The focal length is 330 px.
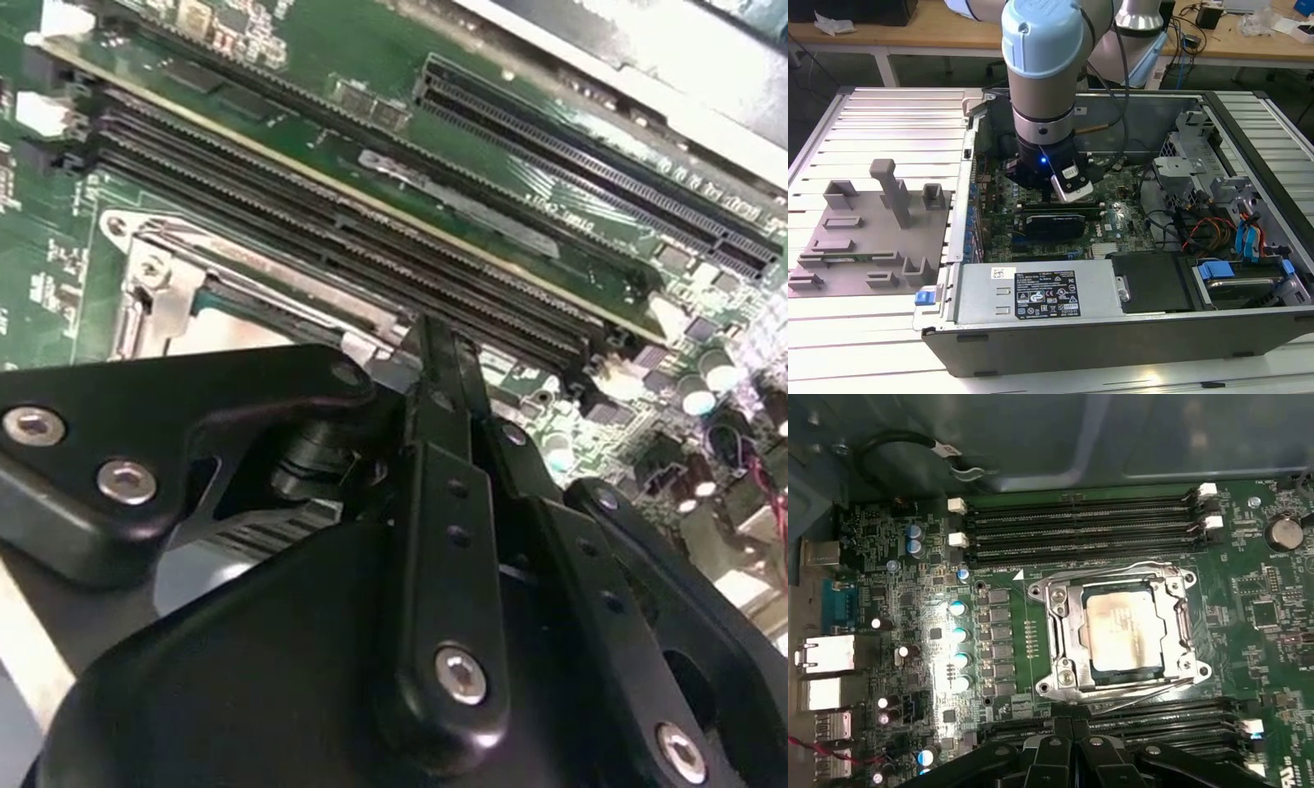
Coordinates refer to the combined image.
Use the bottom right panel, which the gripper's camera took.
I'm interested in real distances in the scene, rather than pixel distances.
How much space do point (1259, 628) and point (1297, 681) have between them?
3.8 cm

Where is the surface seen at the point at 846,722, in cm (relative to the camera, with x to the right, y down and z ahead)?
(-10.4, 6.5, 16.3)

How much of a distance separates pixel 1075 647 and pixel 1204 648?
0.079 metres

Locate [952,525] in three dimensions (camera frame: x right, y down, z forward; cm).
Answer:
(-5.5, -3.9, 18.0)

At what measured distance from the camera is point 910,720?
17.2 cm

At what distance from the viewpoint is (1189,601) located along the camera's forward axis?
199 mm

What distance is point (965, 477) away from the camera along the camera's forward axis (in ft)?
0.599

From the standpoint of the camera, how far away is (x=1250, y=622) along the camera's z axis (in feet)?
0.653

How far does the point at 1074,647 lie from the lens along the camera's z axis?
0.184m

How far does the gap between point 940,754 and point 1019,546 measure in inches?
4.96

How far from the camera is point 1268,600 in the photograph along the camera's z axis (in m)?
0.202

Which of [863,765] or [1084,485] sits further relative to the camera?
[1084,485]

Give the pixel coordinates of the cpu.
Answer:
[1124, 632]

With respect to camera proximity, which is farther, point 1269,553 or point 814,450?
point 1269,553

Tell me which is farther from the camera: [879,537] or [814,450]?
[879,537]

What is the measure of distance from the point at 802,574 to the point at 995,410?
12.4cm

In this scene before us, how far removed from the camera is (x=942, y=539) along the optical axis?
197 mm

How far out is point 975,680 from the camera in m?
0.185
